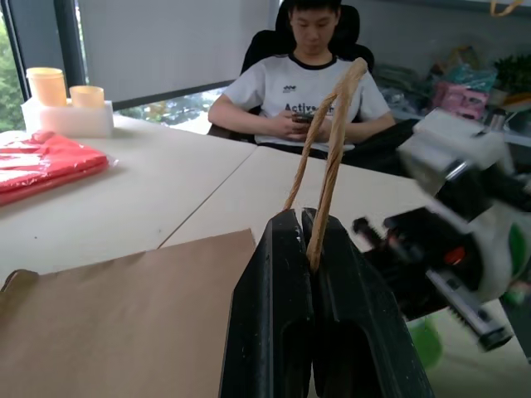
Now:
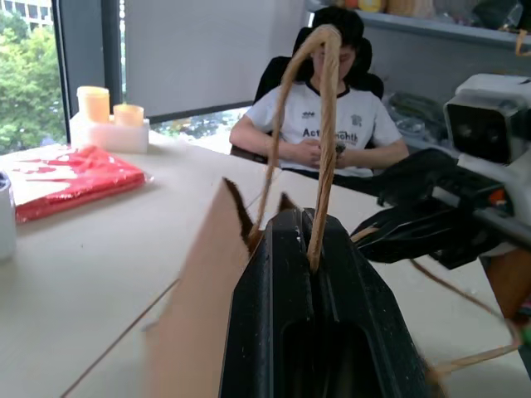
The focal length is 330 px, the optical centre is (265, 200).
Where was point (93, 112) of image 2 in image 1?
[46, 94]
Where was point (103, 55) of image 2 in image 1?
[58, 35]
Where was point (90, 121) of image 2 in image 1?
[43, 104]
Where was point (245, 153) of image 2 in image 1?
[222, 132]
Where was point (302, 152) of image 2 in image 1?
[281, 129]
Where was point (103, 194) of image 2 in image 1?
[60, 181]
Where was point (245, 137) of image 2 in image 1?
[223, 115]
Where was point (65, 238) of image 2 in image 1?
[16, 230]
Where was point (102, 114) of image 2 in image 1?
[57, 96]
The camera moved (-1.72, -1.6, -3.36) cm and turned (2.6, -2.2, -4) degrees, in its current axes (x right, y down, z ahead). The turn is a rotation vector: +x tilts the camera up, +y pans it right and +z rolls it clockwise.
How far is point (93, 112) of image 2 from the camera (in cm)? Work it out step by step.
In image 1: (46, 94)
Lens distortion: small
With the camera's turn undone = (46, 94) rotated by (-2.6, 2.2, 4) degrees = (74, 99)
Shift in x = 74 - 93 = -19 px
Pixels from centre = 74 - 265 = -191 px
Depth = (focal length * move right - pixels from centre * move ahead) / shift = (330 * (-1.72) - (-191) * (-3.36)) / (-19) = (-567.6 - 641.76) / (-19) = -1209.36 / (-19) = 63.7 cm
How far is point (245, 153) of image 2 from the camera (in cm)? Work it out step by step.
In image 1: (222, 132)
Lens distortion: small
With the camera's turn undone = (222, 132) rotated by (-2.6, 2.2, 4) degrees = (239, 145)
Shift in y = 145 - 153 = -8 px, too small to triangulate
Estimated depth ≈ 111.5 cm
